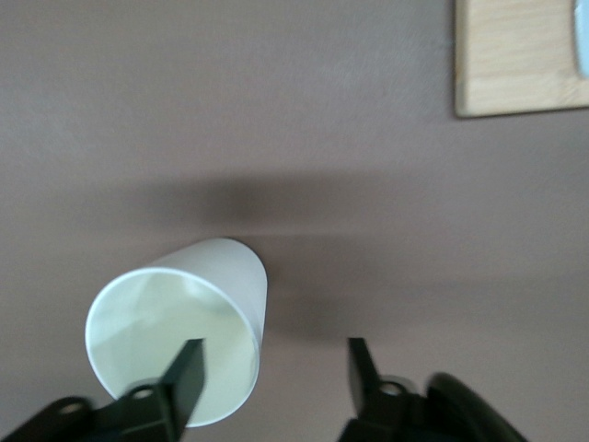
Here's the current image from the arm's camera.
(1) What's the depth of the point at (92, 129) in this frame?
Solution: 8.2 in from the camera.
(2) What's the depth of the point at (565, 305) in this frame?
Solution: 8.3 in from the camera.
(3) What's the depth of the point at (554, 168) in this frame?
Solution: 7.7 in from the camera.
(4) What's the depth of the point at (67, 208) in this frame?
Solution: 8.7 in from the camera.
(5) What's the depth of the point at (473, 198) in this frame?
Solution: 7.9 in from the camera.
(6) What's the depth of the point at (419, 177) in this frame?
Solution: 7.9 in from the camera.
